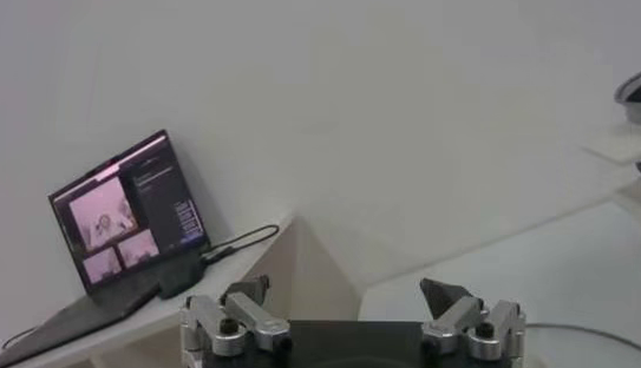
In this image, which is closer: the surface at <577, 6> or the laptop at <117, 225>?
The surface at <577, 6>.
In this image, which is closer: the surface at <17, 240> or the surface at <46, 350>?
The surface at <46, 350>.
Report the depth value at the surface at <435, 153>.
Roughly 68.7 cm.
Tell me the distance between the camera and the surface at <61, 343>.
Roughly 59.6 cm.
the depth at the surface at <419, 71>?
Roughly 66.4 cm.
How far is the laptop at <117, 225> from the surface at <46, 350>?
Roughly 32.1 cm.
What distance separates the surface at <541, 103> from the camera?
Roughly 62.1 cm.
